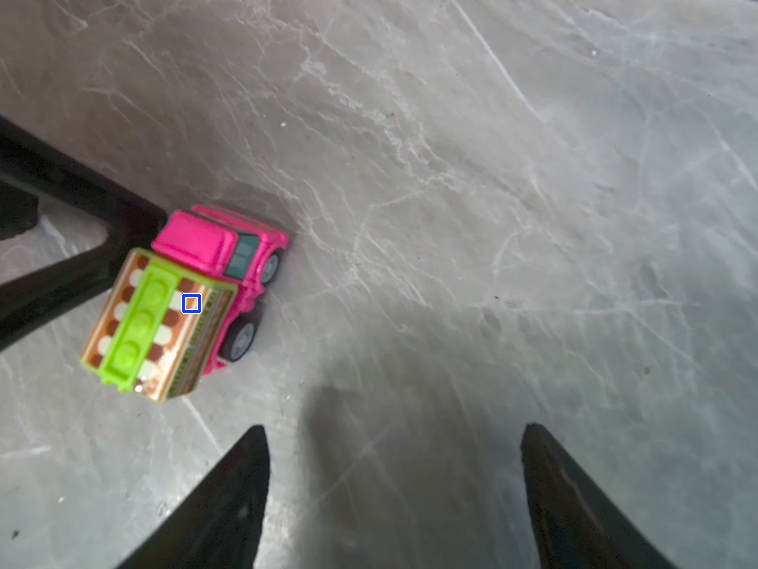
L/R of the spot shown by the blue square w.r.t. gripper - left
